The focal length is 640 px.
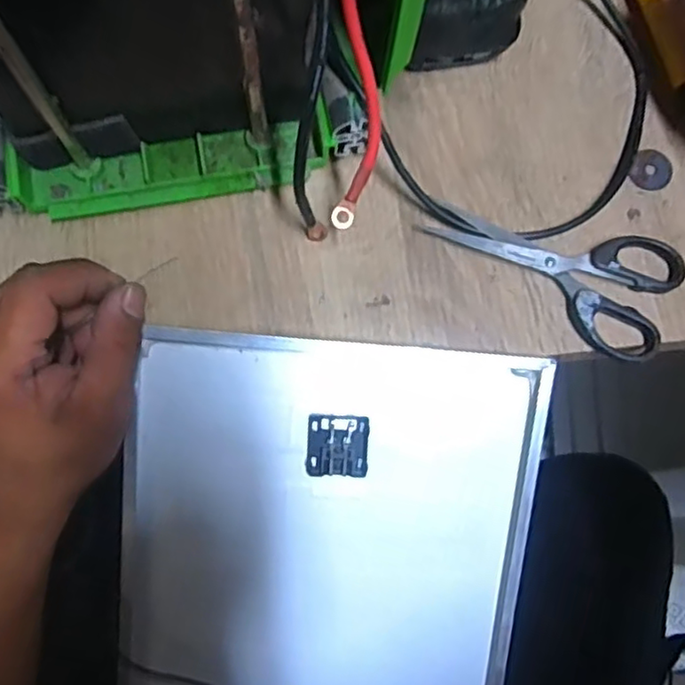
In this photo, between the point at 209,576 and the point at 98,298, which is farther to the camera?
the point at 209,576

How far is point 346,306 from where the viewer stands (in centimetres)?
37.3

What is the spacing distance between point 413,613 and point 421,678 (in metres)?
0.04

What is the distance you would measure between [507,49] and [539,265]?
0.14 m

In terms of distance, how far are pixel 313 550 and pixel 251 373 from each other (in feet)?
0.37

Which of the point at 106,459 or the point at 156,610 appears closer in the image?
the point at 106,459

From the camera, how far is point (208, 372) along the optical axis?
1.160 ft

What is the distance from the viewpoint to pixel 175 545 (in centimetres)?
36.4

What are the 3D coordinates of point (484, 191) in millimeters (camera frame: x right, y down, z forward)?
(84, -88, 396)

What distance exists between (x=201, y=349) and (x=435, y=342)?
5.15 inches

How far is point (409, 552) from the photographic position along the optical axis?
0.38 metres

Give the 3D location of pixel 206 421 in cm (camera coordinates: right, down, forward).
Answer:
(-7.7, 4.6, 35.8)

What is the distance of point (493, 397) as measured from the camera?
14.65 inches

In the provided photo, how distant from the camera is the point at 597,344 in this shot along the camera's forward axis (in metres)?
0.36

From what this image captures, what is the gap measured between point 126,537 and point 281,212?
0.683 ft

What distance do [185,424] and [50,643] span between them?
0.15 meters

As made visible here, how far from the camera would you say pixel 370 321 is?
0.37 meters

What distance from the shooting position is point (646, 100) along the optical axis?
1.354 ft

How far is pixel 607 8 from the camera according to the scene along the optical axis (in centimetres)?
42.8

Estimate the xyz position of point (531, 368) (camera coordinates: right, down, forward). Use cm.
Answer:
(10.6, 1.6, 36.3)

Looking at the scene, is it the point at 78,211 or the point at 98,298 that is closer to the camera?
the point at 98,298

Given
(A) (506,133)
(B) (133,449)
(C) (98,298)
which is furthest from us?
(A) (506,133)

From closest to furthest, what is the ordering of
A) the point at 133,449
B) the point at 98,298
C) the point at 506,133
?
the point at 98,298 < the point at 133,449 < the point at 506,133
